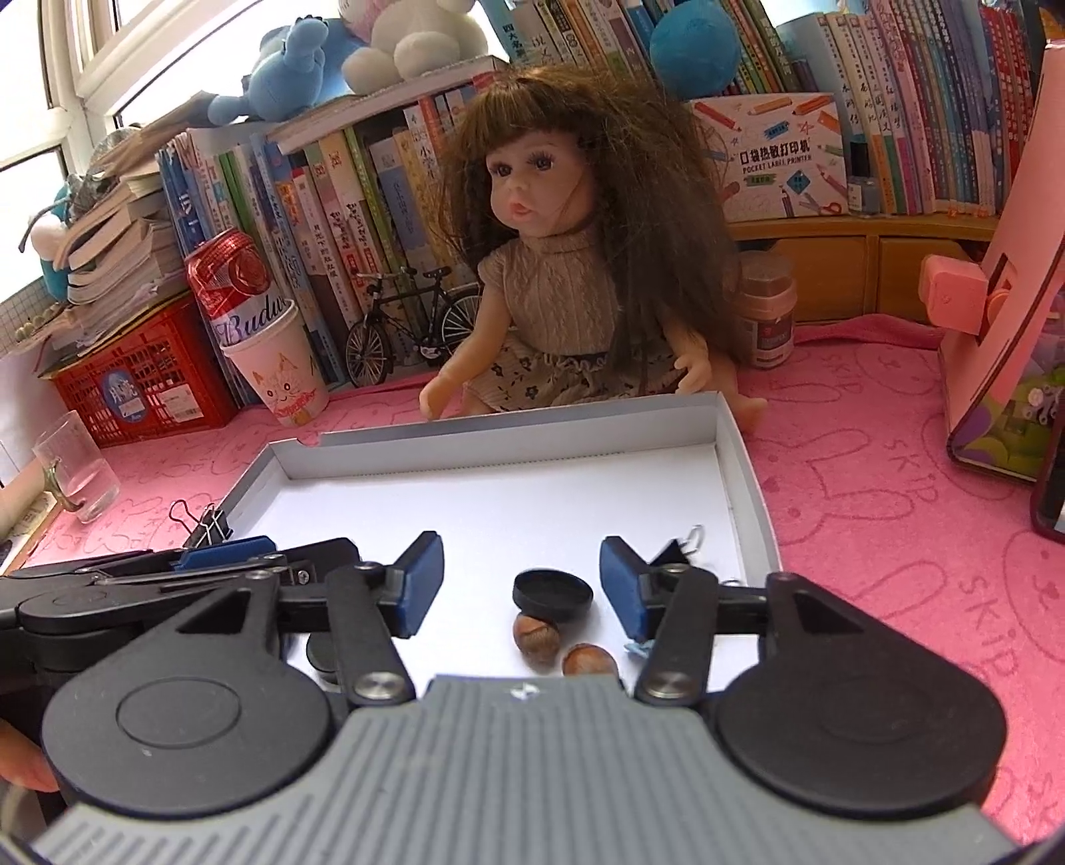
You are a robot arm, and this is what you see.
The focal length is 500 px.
Q1. How broad is the black cap seen at (x=549, y=596)? Answer in inches.
A1. That'd be about 1.3 inches.

Q2. i need the depth for the black cap seen at (x=549, y=596)
Answer in inches.
A2. Around 7.6 inches.

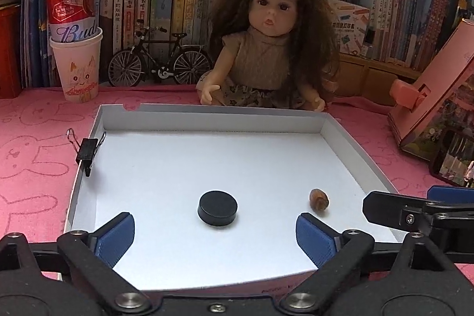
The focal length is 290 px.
Q3. How broad is the black puck? Answer in inches.
A3. That'd be about 1.3 inches.

Q4. i need the depth for the black puck
Answer in inches.
A4. Around 9.6 inches.

